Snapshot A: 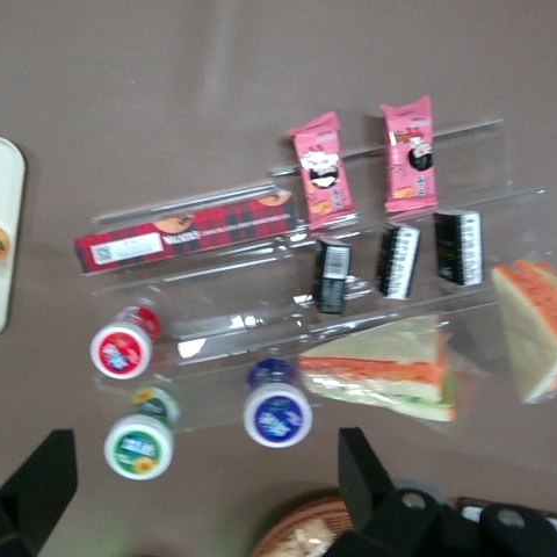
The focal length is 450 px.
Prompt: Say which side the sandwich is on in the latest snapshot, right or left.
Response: Right.

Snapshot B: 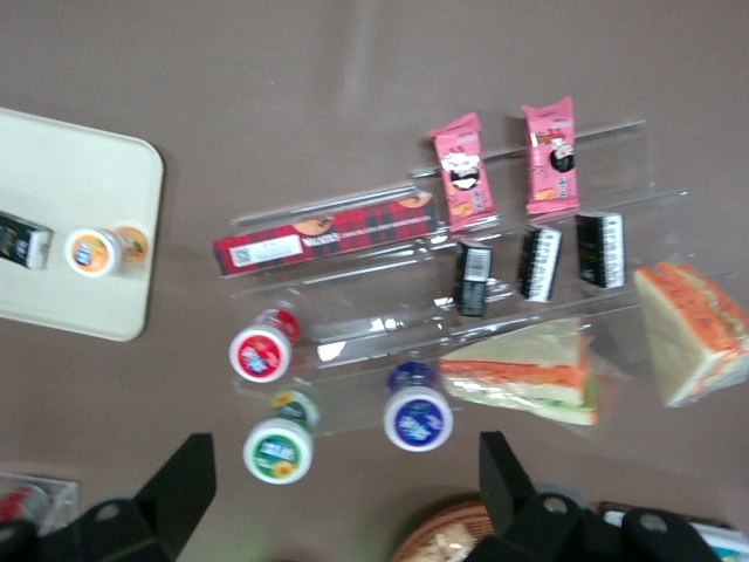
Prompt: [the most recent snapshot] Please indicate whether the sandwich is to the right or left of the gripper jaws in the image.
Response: Right.

